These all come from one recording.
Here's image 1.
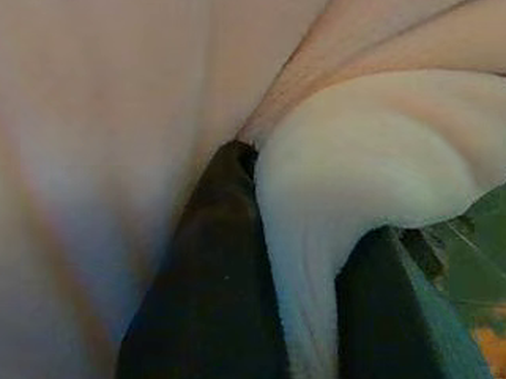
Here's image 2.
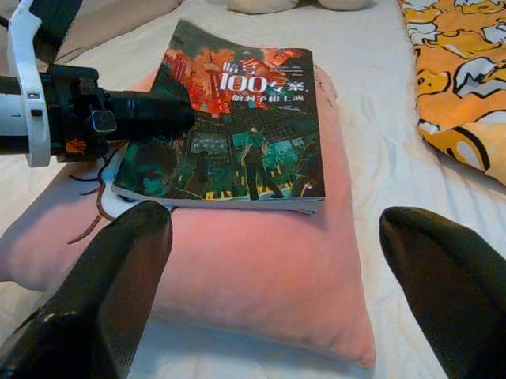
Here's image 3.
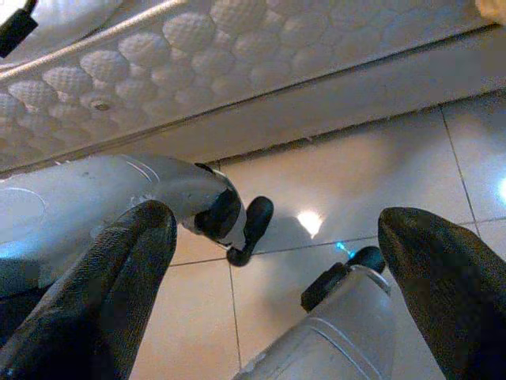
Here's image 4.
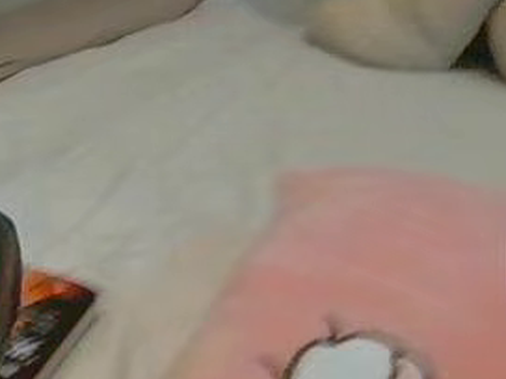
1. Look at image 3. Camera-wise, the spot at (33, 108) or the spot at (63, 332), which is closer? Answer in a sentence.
From the camera's viewpoint, the closer of the spot at (33, 108) and the spot at (63, 332) is the spot at (63, 332).
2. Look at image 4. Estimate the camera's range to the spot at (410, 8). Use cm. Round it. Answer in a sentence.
The distance between the camera and the spot at (410, 8) comes out to 115 centimetres.
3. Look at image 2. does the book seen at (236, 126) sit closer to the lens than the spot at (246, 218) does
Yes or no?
no
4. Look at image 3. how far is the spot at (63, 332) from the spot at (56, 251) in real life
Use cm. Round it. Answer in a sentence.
The distance separating the spot at (56, 251) and the spot at (63, 332) is roughly 17 centimetres.
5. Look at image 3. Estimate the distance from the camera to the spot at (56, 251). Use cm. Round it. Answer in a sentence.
From where the picture was taken, the spot at (56, 251) is about 20 centimetres away.
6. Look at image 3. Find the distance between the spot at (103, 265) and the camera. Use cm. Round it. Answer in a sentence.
The range from the camera to the spot at (103, 265) is 7 centimetres.
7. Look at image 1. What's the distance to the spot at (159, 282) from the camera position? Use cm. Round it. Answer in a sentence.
The z-distance from the camera to the spot at (159, 282) is 7 centimetres.
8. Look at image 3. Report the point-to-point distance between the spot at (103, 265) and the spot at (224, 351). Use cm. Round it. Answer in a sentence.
As the crow flies, the spot at (103, 265) to the spot at (224, 351) is 74 centimetres.
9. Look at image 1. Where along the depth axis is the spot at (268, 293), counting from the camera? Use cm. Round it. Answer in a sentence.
Seen from the camera, the spot at (268, 293) lies at a depth of 6 centimetres.
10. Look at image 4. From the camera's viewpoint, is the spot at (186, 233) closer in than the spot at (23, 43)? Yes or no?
yes
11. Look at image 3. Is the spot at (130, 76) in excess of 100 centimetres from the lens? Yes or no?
no
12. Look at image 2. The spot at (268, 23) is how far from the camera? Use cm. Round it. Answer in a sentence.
The range from the camera to the spot at (268, 23) is 90 centimetres.
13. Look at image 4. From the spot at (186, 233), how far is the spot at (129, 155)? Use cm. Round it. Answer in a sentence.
The spot at (186, 233) and the spot at (129, 155) are 16 centimetres apart.
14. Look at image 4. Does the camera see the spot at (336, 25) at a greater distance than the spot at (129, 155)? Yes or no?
yes
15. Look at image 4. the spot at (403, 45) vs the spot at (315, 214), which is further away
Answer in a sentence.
Of the spot at (403, 45) and the spot at (315, 214), the more distant from the viewpoint is the spot at (403, 45).
